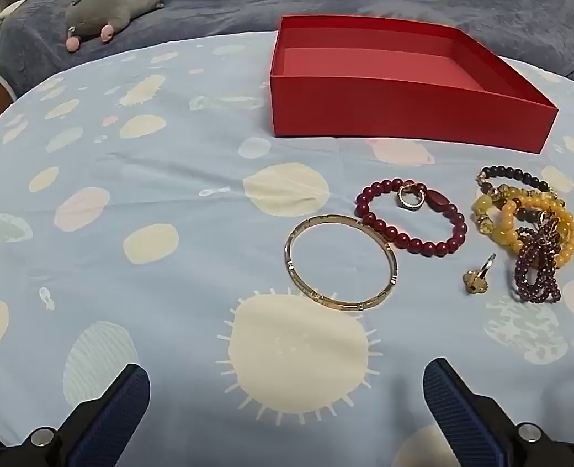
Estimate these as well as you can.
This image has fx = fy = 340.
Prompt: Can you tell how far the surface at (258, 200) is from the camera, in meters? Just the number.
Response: 0.207

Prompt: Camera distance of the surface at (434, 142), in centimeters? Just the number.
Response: 24.7

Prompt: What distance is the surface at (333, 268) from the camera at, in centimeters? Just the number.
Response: 17.0

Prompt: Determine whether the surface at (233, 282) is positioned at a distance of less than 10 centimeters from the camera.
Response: No

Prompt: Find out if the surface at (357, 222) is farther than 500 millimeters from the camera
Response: No

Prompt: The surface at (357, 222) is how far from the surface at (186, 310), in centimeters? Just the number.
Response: 10.5

